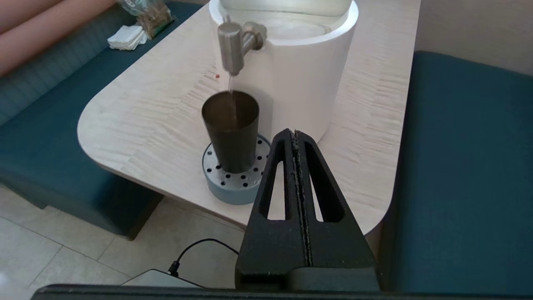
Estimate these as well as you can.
**Question:** Reading the photo as a north-up map, which of the tap or the black cup would you reach first when walking in from its northern edge?
A. the black cup B. the tap
**Answer:** B. the tap

**Question:** If the gripper ignored the item closer to the image's top edge, which of the black cup or the tap would it pick?
A. the black cup B. the tap
**Answer:** A. the black cup

